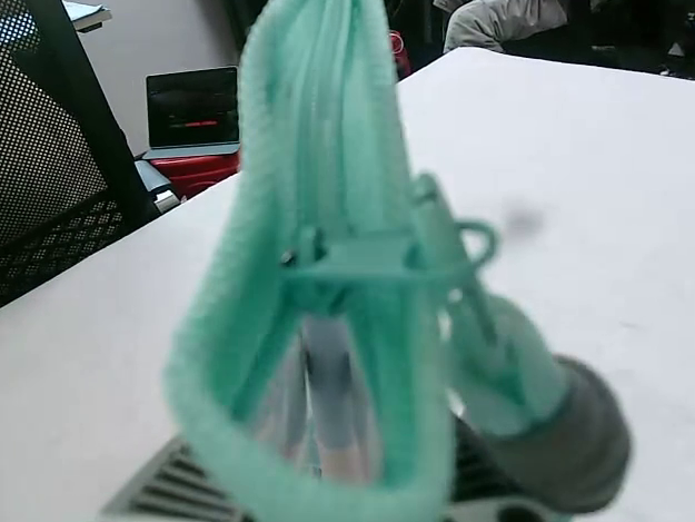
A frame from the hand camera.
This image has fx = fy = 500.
From the camera's point of view, is the surface at <66, 362> more than 50 cm away?
=> Nope.
So how far away from us is the surface at <638, 169> in this picture in centimeters?
=> 37.3 cm.
For this image, is the camera closer to the surface at <497, 216> or not, when compared with the surface at <584, 279>?
=> Nope.
Where along the depth axis is the surface at <11, 311>, counting from the camera in centimeters?
=> 36.8 cm.
So how far away from us is the surface at <609, 265> in this picture in centimeters?
=> 30.9 cm.
depth from camera for the surface at <544, 323>
Give it in centimeters.
=> 28.5 cm.
What's the spatial distance between the surface at <66, 362> and the surface at <584, 279> in centimeters?
=> 32.7 cm.
Not the pixel distance, the real one: how far is the surface at <638, 169> from the surface at <11, 311> in centimeters?
=> 47.3 cm.
